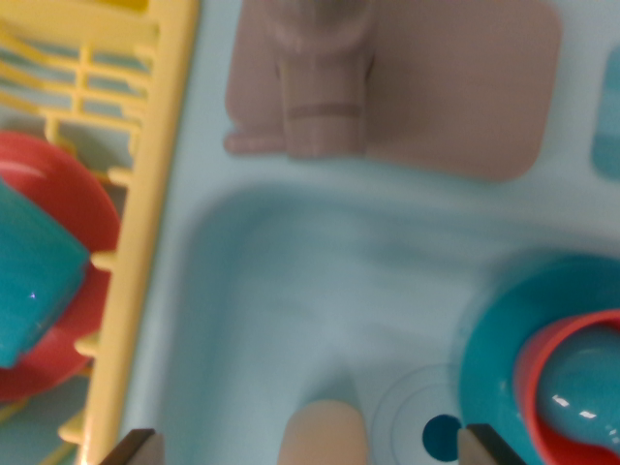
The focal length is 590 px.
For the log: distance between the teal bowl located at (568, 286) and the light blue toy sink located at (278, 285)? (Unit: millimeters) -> The teal bowl located at (568, 286) and the light blue toy sink located at (278, 285) are 107 millimeters apart.
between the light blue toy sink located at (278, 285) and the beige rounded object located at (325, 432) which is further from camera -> Of the light blue toy sink located at (278, 285) and the beige rounded object located at (325, 432), the more distant from the viewpoint is the light blue toy sink.
